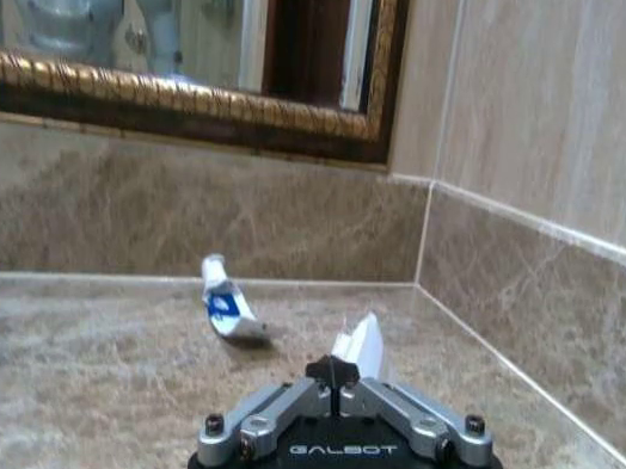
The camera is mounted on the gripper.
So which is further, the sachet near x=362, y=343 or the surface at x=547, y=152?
The surface at x=547, y=152.
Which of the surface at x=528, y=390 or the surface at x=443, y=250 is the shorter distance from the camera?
The surface at x=528, y=390.
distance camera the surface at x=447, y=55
563 mm.
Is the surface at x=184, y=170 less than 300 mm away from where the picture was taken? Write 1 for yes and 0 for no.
0
